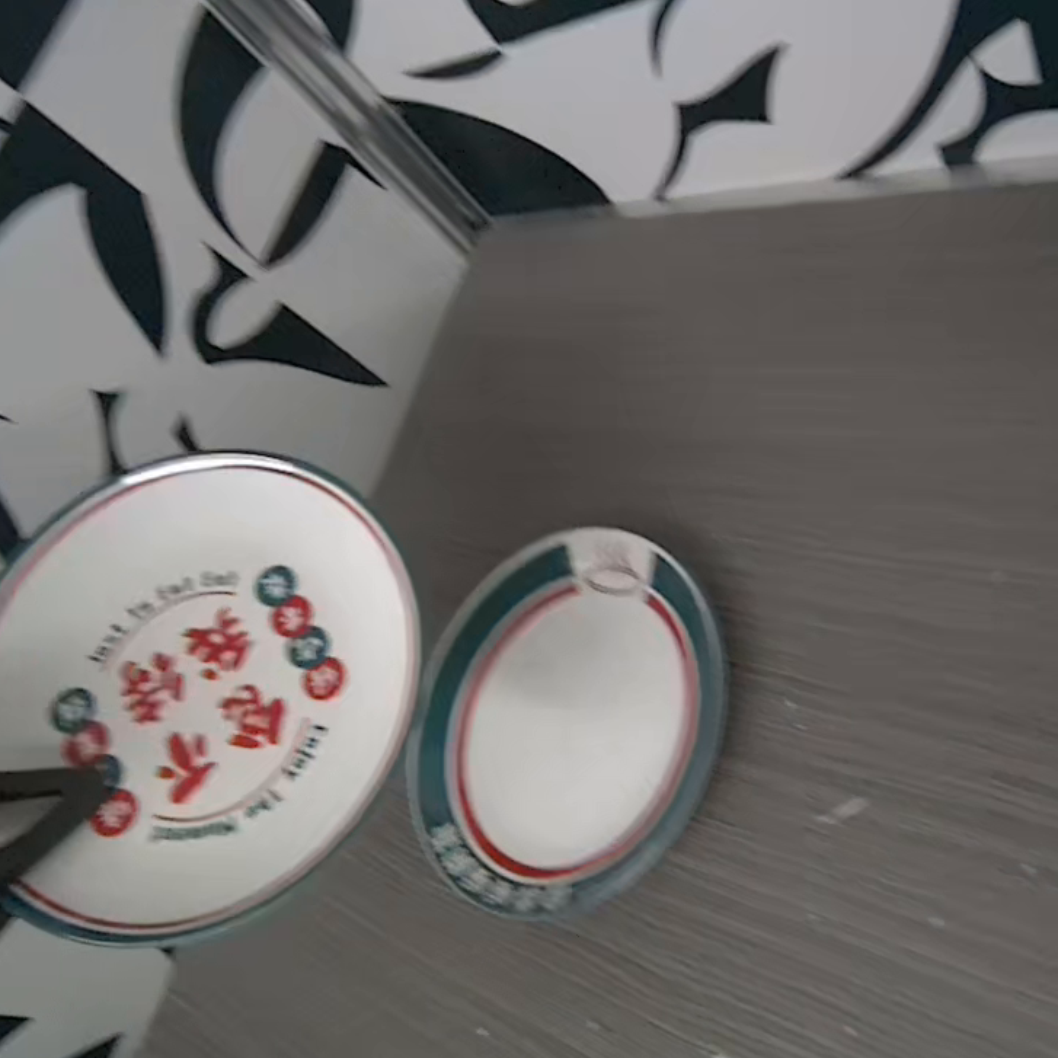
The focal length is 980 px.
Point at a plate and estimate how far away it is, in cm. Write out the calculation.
Location: (192, 643)
Endpoints: (95, 491), (280, 894)
Size in pixels = √((280 - 95)² + (894 - 491)²) = 443 px
True size ≈ 18.3 cm
Depth = focal length × true size / size in pixels = 980 × 18.3 / 443 = 40.5 cm
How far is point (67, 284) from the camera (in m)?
0.620
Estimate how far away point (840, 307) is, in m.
0.563
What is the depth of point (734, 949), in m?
0.452
